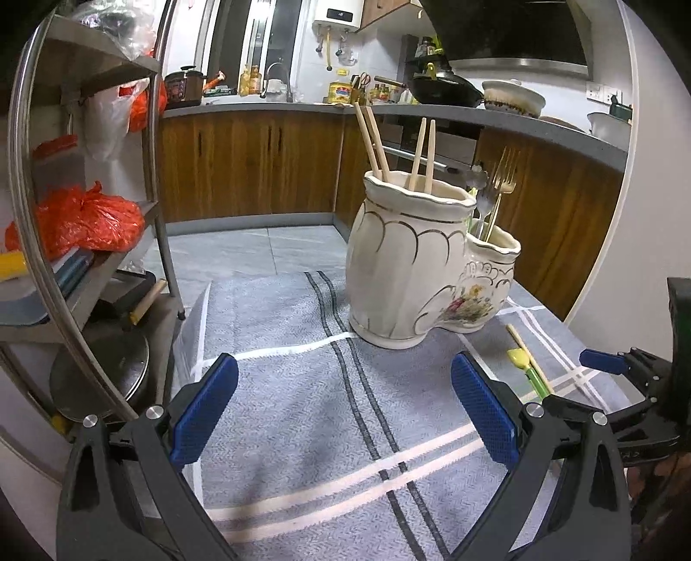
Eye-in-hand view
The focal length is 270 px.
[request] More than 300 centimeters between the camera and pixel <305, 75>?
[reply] No.
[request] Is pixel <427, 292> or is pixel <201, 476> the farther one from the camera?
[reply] Pixel <427, 292>.
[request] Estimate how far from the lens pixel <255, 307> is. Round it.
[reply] 24 centimeters.
